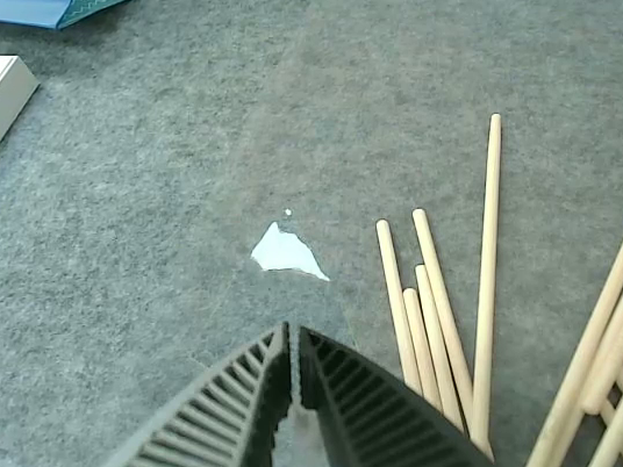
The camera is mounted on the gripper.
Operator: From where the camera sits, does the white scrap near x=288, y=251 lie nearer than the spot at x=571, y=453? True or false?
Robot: false
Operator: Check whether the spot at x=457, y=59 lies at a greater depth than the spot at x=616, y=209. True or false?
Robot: true
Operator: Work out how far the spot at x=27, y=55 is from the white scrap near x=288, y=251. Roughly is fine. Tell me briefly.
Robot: Around 27 centimeters.
